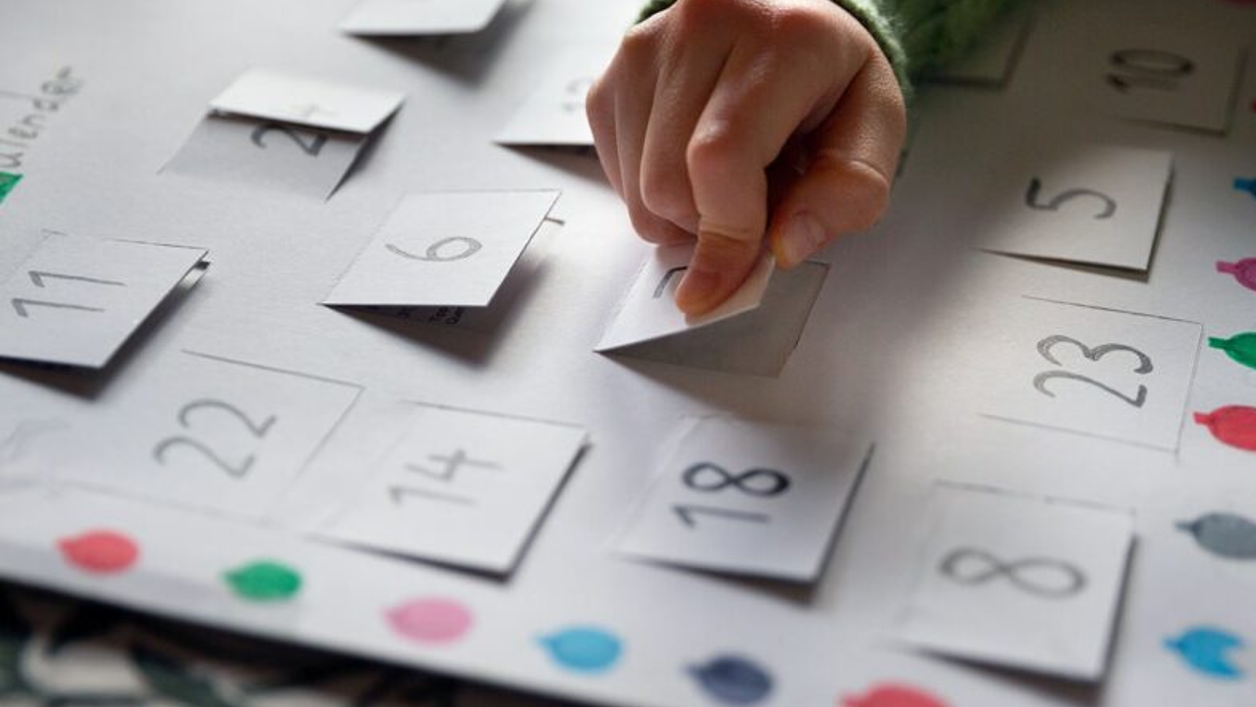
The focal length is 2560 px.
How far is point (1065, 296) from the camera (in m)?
0.561
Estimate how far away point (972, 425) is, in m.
0.526
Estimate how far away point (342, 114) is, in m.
0.608
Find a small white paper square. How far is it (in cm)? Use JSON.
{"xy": [458, 487], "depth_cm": 50.8}
